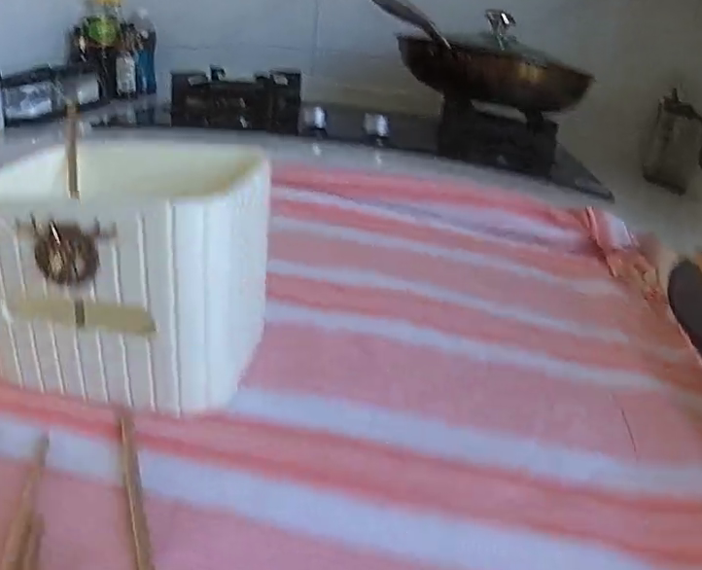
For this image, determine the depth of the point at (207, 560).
229 millimetres.
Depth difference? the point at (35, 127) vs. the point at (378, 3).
196 millimetres.
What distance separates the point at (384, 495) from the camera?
280 millimetres.
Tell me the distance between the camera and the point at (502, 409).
359 millimetres.
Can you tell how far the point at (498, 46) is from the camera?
835 millimetres.
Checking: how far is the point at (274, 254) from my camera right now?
541 millimetres.
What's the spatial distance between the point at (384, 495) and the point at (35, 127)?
878 millimetres.
